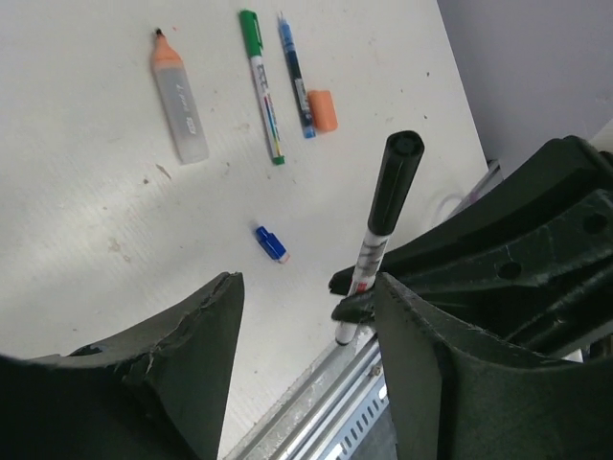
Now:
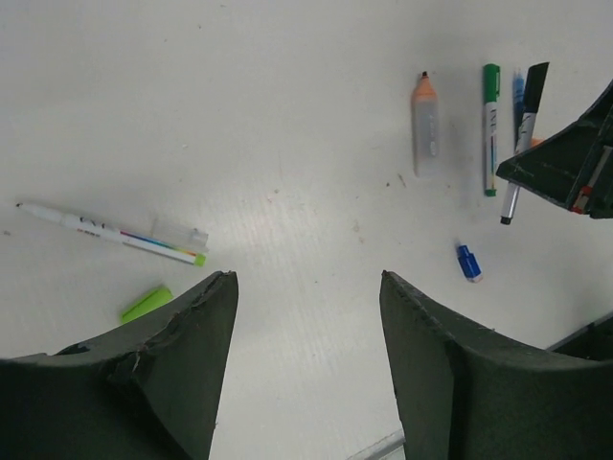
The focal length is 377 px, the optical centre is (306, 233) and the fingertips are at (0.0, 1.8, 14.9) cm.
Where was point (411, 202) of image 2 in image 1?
[183, 195]
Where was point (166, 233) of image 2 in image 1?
out of view
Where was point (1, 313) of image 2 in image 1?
out of view
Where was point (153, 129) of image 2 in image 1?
out of view
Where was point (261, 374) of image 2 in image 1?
out of view
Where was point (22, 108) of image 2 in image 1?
out of view
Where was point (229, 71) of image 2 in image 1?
out of view
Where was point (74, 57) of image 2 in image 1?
out of view
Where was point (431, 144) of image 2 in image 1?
[187, 120]
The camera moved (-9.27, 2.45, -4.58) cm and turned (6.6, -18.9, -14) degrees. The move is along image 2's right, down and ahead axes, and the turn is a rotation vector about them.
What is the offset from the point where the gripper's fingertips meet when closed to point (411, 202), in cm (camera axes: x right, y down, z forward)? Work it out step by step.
Same point in image 1: (183, 195)
Lens distortion: small
Corrected for the turn = (183, 195) rotated by (-6.6, 18.9, 14) degrees = (318, 227)
Disparity in x = 318 - 411 = -93 px
Pixels from centre = 318 - 306 = 12 px
Depth = (focal length * move right - pixels from centre * move ahead) / disparity = (377 * (-9.27) - 12 * (-4.58)) / (-93) = (-3494.79 - (-54.96)) / (-93) = -3439.83 / (-93) = 37.0 cm
Right of the camera = (x - centre x) * depth / focal length = (411 - 306) * 37.0 / 377 = 10.3 cm
Down from the camera = (y - centre y) * depth / focal length = (202 - 233) * 37.0 / 377 = -3.0 cm
Offset = (right, down, depth) - fingertips = (10.3, -3.0, 37.0) - (0.0, 1.8, 14.9) = (10.3, -4.8, 22.1) cm
Between the fingers? no
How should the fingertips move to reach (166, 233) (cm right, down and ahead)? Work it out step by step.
Same point in image 1: out of view, so can't triangulate
Depth by eye ≈ 28.9 cm
Right of the camera = (x - centre x) * depth / focal length = (166 - 306) * 28.9 / 377 = -10.7 cm
Down from the camera = (y - centre y) * depth / focal length = (233 - 233) * 28.9 / 377 = 0.0 cm
Offset = (right, down, depth) - fingertips = (-10.7, 0.0, 28.9) - (0.0, 1.8, 14.9) = (-10.7, -1.8, 14.0) cm
Between the fingers? no
